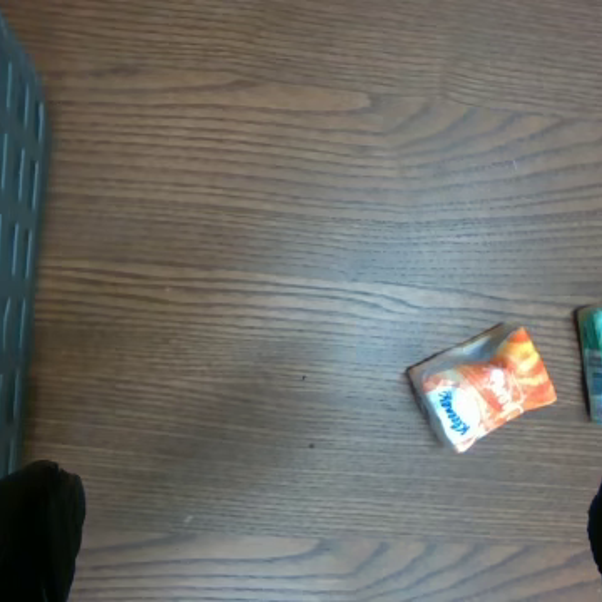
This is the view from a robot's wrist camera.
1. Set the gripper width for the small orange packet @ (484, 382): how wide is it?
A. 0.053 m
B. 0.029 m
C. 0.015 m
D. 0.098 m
A. 0.053 m
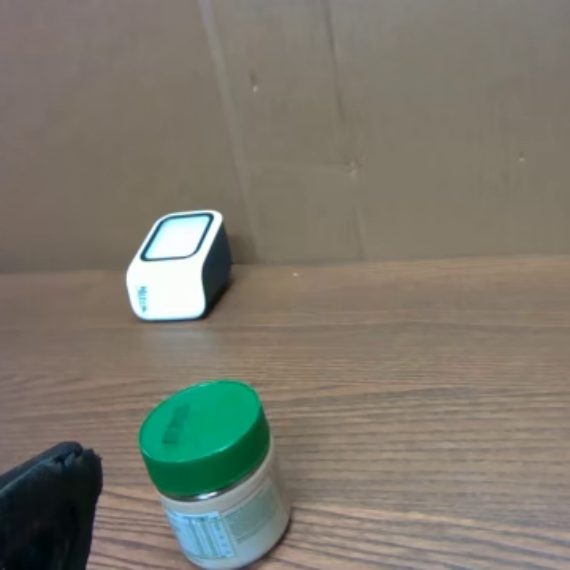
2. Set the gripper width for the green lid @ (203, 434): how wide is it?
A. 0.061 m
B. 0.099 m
A. 0.061 m
